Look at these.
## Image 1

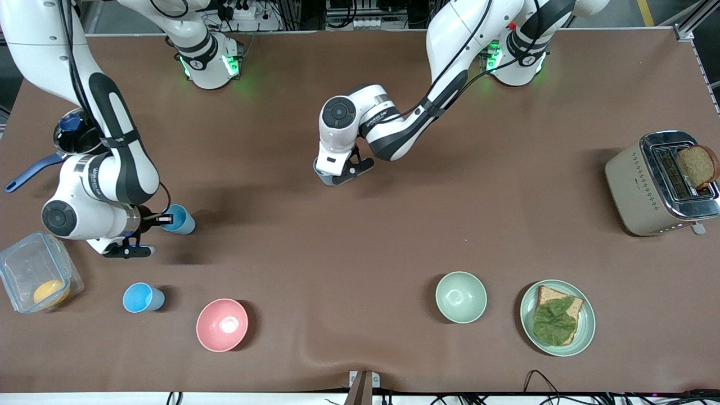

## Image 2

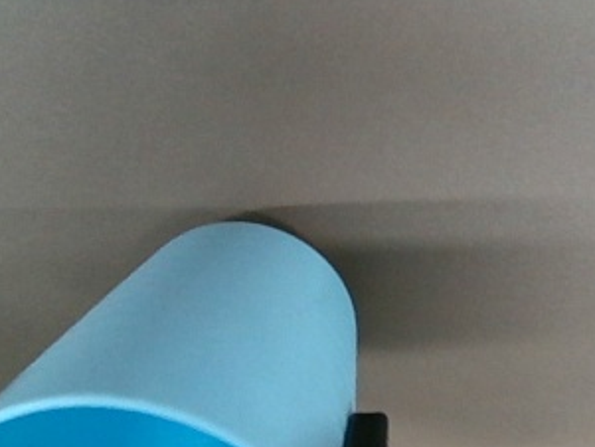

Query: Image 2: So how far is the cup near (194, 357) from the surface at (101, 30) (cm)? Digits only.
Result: 8.5
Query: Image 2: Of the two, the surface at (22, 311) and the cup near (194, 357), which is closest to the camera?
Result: cup near (194, 357)
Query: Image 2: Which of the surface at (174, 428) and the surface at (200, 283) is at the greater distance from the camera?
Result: surface at (174, 428)
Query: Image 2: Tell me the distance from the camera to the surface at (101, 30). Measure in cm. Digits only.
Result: 17.9
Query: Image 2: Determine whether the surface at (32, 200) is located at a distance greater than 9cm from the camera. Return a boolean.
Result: true
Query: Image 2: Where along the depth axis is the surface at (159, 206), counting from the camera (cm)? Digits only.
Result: 19.8
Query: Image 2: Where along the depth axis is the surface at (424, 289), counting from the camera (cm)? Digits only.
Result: 19.9
